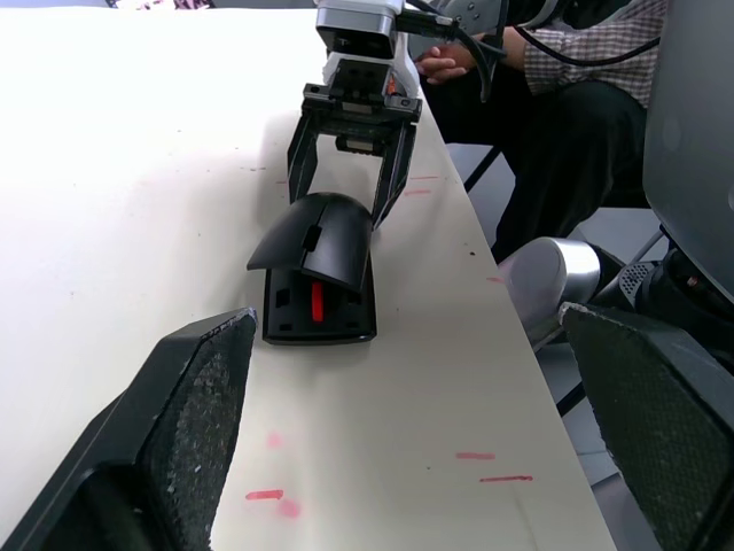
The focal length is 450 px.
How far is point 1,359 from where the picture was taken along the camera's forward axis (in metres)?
0.230

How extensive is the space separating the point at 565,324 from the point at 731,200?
0.585 ft

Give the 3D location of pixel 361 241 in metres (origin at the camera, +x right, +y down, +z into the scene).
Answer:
(-0.003, -0.018, 0.249)

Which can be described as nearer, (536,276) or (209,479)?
(209,479)

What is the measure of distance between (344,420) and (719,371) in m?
0.160

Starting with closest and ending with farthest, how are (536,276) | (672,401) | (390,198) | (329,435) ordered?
1. (672,401)
2. (329,435)
3. (390,198)
4. (536,276)

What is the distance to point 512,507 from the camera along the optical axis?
17.9 centimetres

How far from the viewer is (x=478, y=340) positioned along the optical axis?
9.33 inches

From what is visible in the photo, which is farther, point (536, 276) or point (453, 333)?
point (536, 276)

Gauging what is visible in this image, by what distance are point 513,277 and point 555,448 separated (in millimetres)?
321

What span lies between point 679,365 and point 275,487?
0.527 ft

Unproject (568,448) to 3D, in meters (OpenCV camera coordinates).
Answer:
(0.088, 0.076, 0.196)

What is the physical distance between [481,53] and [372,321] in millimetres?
181

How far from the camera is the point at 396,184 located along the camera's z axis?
0.278 meters

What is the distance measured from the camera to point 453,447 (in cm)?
19.6

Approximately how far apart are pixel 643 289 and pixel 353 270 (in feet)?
0.800

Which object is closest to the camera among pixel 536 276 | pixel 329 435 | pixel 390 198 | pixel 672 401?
pixel 672 401

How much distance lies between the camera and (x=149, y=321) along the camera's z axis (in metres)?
0.246

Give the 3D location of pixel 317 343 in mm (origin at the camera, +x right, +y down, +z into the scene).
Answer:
(-26, 35, 231)

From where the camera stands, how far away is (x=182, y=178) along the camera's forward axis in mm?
344

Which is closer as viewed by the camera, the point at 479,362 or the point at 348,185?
the point at 479,362

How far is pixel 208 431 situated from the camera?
0.072 meters

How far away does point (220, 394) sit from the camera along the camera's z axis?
0.079 meters
